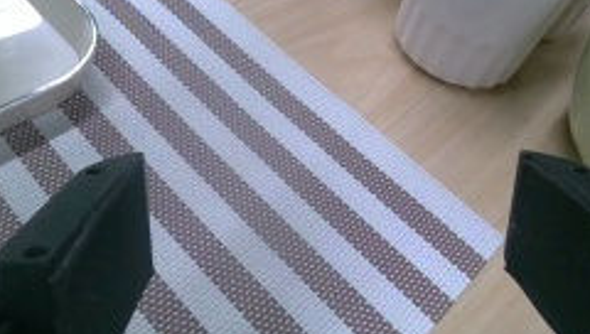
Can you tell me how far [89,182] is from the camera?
0.083 meters

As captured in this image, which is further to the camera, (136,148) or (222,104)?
(222,104)

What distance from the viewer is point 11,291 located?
2.45 inches

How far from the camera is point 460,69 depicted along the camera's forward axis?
0.233 metres

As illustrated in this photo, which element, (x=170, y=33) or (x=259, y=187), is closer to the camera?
(x=259, y=187)

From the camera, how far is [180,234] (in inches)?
6.95

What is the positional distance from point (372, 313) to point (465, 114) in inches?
4.24

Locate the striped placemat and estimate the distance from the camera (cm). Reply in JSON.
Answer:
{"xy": [249, 224], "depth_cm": 18.4}

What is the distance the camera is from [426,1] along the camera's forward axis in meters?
0.224

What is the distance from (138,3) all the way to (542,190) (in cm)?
20.1

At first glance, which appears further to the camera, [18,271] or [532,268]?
[532,268]

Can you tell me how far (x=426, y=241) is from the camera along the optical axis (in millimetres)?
194

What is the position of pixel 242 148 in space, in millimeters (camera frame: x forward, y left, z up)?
(202, 20, 7)

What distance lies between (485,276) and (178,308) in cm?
10.6

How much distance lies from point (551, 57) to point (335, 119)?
0.433ft

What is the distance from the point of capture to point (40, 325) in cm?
6.3

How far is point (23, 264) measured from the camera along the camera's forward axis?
62 mm

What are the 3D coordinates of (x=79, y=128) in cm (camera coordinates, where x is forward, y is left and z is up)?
(19.3, 7.9, 1.4)
